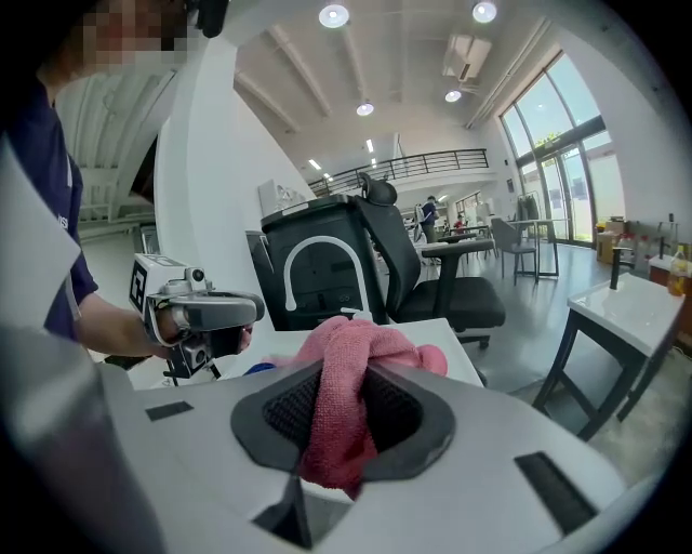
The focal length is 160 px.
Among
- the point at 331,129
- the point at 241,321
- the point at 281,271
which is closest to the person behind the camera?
the point at 241,321

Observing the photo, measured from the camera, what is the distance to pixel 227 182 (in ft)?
1.668

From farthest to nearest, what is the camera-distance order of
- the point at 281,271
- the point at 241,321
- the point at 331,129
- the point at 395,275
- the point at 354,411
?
the point at 331,129 → the point at 281,271 → the point at 395,275 → the point at 241,321 → the point at 354,411

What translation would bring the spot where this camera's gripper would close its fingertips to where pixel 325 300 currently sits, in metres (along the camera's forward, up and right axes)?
(0.686, -0.039, -0.095)

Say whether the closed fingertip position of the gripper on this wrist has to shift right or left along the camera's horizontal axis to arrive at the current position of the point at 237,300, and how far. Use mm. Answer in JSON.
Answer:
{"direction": "left", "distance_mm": 101}

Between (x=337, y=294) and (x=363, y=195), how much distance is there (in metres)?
0.484

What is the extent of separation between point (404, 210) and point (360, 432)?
6353 millimetres

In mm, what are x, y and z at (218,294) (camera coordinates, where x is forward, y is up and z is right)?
(180, -17, -165)

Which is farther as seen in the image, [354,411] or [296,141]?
[296,141]

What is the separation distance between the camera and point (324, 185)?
5400 millimetres

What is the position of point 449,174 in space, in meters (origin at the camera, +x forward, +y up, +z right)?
(4.333, 3.527, 3.379)

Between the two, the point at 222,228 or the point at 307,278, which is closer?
the point at 222,228

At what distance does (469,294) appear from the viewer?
64.3 centimetres

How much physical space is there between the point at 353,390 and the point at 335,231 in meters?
0.701

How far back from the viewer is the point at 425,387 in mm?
62

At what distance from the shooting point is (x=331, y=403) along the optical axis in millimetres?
81

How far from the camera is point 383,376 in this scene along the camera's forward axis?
79 mm

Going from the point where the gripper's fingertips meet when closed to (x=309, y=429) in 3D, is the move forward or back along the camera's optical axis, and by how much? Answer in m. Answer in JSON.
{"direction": "back", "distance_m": 0.029}

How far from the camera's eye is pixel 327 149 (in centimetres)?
484.4

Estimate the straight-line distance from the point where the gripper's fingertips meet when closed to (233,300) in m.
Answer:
0.117

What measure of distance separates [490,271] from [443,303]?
232.7 cm

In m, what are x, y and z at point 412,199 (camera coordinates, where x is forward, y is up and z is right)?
(5.231, 2.901, 2.324)

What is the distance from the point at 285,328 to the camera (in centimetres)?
87.9

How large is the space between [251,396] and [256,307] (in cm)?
11.8

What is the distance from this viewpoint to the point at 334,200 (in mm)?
652

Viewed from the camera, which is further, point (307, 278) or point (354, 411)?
point (307, 278)

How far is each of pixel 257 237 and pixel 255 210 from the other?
1.036 metres
